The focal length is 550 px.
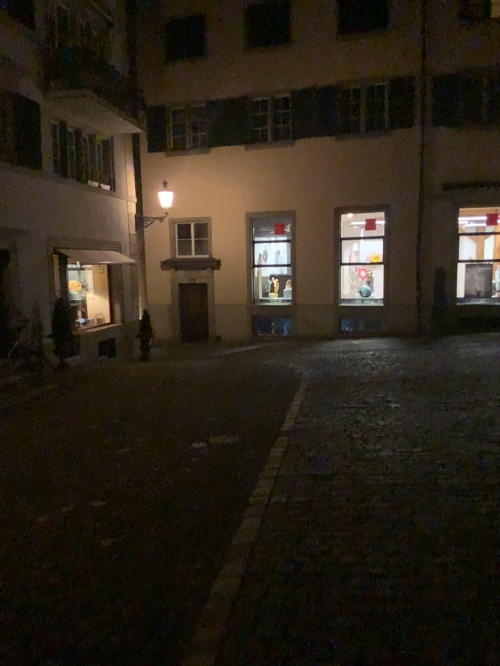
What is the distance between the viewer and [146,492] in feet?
14.1

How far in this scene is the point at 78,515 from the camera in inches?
152

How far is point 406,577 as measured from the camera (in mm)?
2938

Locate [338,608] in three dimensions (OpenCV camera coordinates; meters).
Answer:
(0.43, 1.37, 2.68)

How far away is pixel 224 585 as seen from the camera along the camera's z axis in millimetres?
2947

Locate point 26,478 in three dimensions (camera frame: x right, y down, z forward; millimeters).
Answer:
(-1813, 1246, 4500)

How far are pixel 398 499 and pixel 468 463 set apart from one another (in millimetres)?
1066

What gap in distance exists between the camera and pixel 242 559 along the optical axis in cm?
324

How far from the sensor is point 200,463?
4.98 meters

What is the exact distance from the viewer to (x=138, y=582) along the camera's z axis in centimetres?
299

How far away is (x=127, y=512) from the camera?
393 centimetres

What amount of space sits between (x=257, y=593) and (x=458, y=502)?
5.93 feet

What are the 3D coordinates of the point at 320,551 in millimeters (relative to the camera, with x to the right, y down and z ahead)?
(424, 1342, 3285)

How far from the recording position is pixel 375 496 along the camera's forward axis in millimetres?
4098
